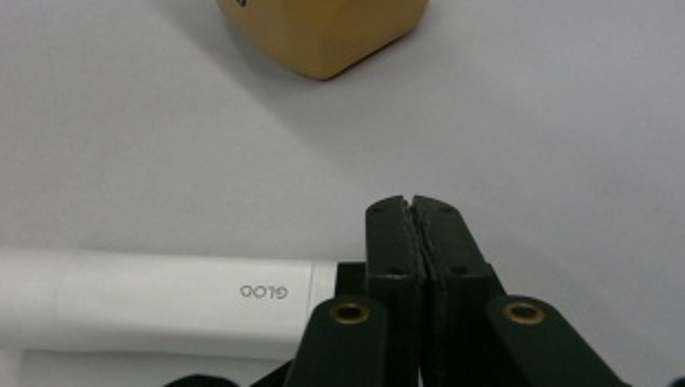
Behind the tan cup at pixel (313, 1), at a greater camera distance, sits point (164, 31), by 5.3 cm.
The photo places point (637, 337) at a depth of 10.9 cm.
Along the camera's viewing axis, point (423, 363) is 8.0 cm out.
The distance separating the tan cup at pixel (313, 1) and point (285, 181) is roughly 5.2 cm.
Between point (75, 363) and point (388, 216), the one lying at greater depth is point (75, 363).
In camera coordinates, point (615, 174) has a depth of 13.5 cm.
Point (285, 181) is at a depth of 14.5 cm.
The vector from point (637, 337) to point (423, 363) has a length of 6.4 cm.
